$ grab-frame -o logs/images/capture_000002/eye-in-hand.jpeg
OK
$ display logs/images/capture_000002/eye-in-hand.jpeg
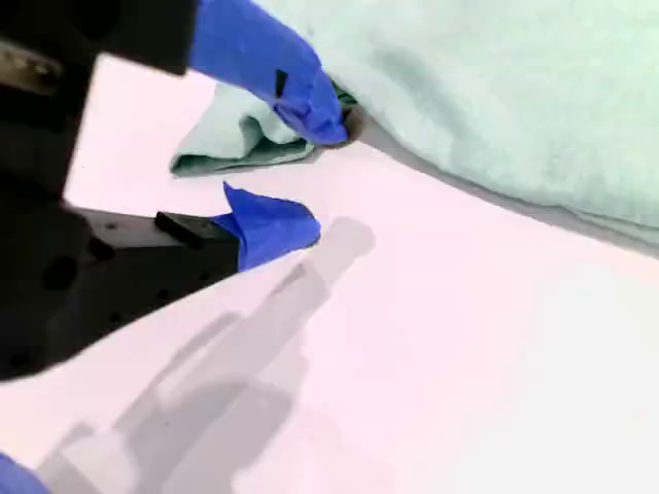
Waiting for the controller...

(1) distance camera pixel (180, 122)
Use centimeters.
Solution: 23.0 cm.
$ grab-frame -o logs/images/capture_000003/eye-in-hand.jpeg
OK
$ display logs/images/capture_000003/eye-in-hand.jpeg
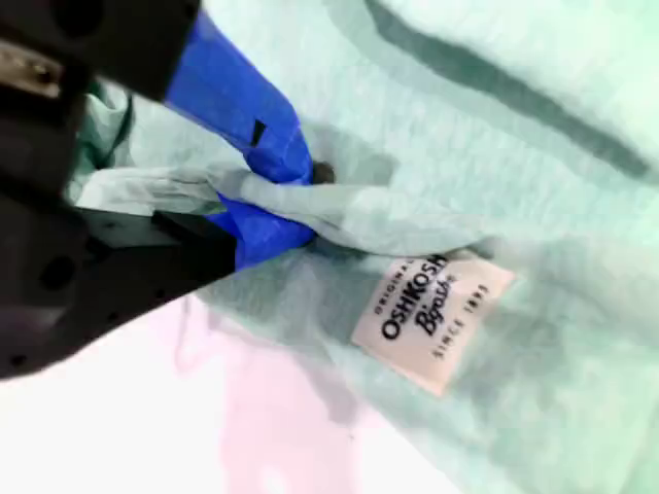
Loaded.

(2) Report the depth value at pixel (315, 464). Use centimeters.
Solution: 12.9 cm.
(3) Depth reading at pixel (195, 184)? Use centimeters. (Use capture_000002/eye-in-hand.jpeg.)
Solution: 20.3 cm.
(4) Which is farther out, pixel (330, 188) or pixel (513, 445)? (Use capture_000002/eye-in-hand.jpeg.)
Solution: Pixel (330, 188).
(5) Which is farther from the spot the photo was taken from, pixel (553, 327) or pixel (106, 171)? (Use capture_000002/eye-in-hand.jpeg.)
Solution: Pixel (106, 171).
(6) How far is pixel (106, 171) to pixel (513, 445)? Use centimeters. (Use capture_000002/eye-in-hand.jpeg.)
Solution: 23.6 cm.
